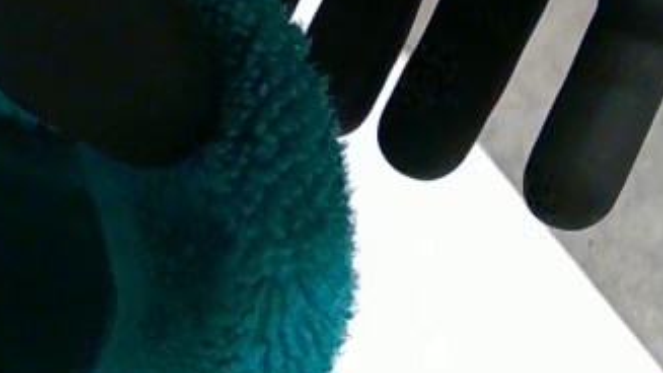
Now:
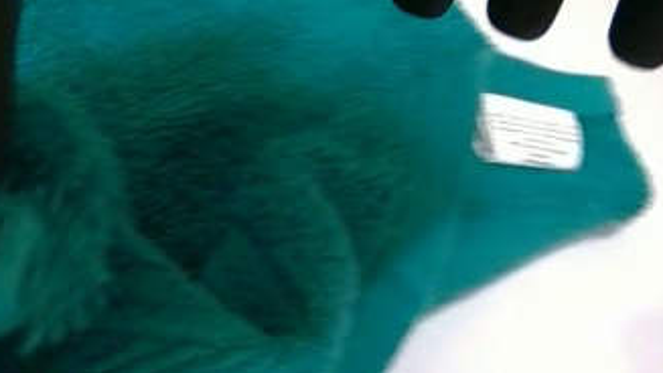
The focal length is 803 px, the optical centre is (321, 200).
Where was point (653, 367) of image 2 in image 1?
out of view
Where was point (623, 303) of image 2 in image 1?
out of view
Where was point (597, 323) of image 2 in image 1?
out of view
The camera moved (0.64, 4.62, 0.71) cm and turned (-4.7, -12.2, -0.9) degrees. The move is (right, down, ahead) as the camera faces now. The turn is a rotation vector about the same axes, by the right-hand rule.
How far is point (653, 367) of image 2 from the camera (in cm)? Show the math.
Match in image 1: out of view, so can't triangulate
Estimated depth ≈ 28.1 cm
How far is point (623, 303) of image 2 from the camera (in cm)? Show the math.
Match in image 1: out of view, so can't triangulate
Estimated depth ≈ 29.4 cm
